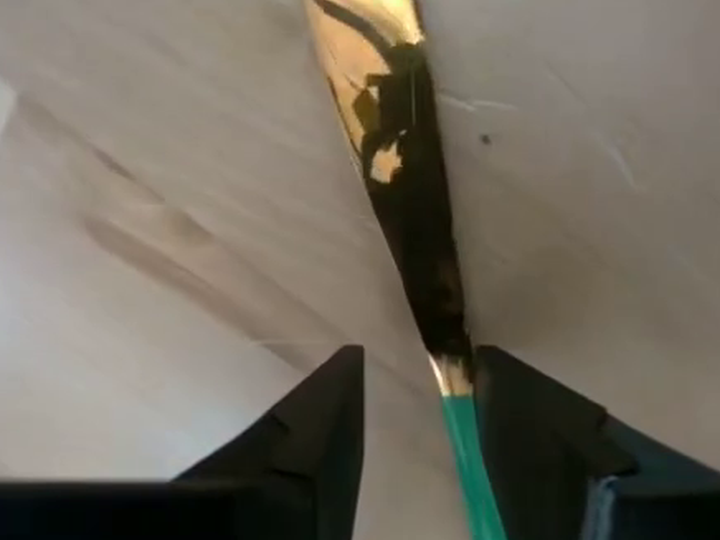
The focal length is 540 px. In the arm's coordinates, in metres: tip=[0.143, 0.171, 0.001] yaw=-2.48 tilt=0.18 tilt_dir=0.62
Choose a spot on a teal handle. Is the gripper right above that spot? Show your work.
Teal handle: at (458, 425)
Spot straight below the gripper: (425, 367)
Offset right in the picture ~ 0.008 m
Offset up in the picture ~ -0.010 m
Picture right, in the arm's axes = (cos(yaw), sin(yaw)) = (cos(-2.48), sin(-2.48)) = (-0.789, -0.614)
Picture up, in the arm's axes = (-sin(yaw), cos(yaw)) = (0.614, -0.789)
Move = offset right * picture right + offset up * picture up = 0.008 * (-0.789, -0.614) + (-0.010) * (0.614, -0.789) = (-0.012, 0.003) m
Goal = tip + move = (0.143, 0.171) + (-0.012, 0.003) = (0.131, 0.174) m
Length of the move = sqrt((-0.012)**2 + 0.003**2) = 0.012 m
Lined up (within 0.02 m)? 0.012 < 0.02, so yes
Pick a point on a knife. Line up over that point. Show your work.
Knife: at (402, 195)
Spot straight below the gripper: (425, 367)
Offset right in the picture ~ -0.004 m
Offset up in the picture ~ 0.035 m
Picture right, in the arm's axes = (cos(yaw), sin(yaw)) = (cos(-2.48), sin(-2.48)) = (-0.789, -0.614)
Picture up, in the arm's axes = (-sin(yaw), cos(yaw)) = (0.614, -0.789)
Move = offset right * picture right + offset up * picture up = -0.004 * (-0.789, -0.614) + 0.035 * (0.614, -0.789) = (0.025, -0.025) m
Goal = tip + move = (0.143, 0.171) + (0.025, -0.025) = (0.168, 0.146) m
Length of the move = sqrt(0.025**2 + (-0.025)**2) = 0.035 m
Lined up before moving (within 0.02 m)? 0.035 >= 0.02, so no
